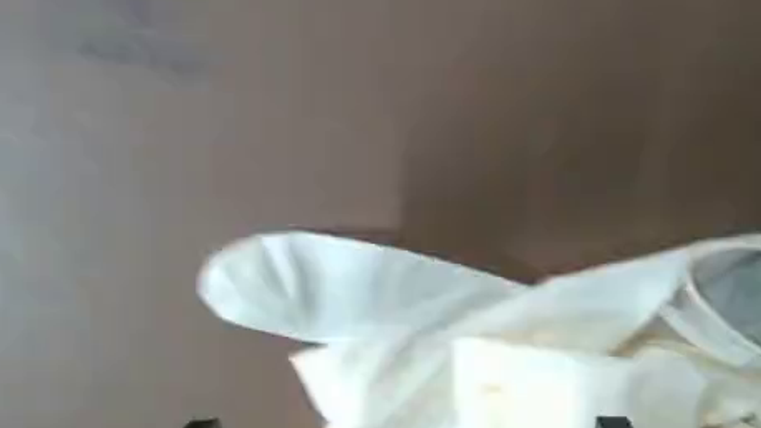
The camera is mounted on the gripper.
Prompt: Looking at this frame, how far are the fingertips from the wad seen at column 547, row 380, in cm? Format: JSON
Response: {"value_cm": 3.8}

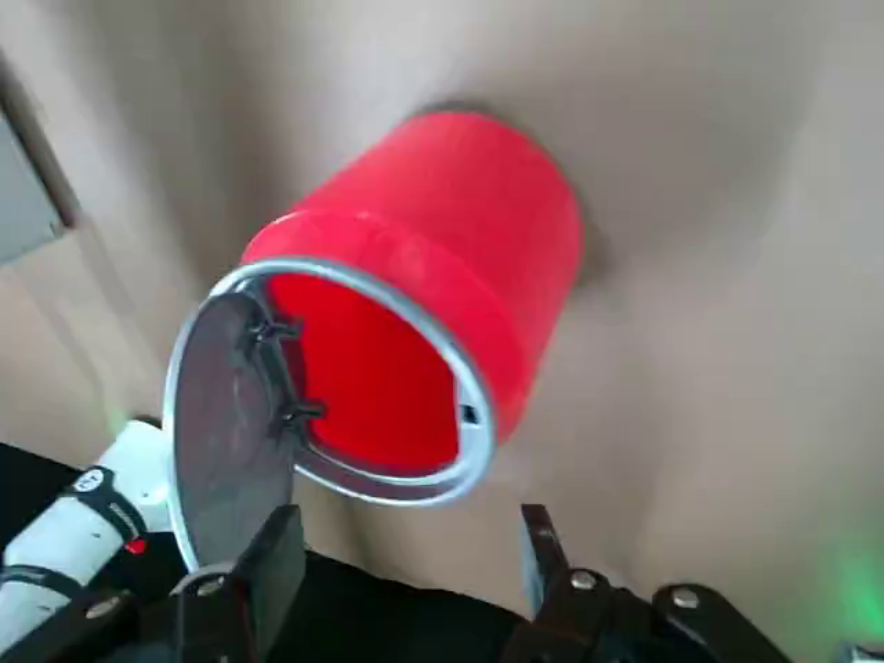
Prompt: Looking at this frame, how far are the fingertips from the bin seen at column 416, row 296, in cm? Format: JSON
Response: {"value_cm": 10.5}

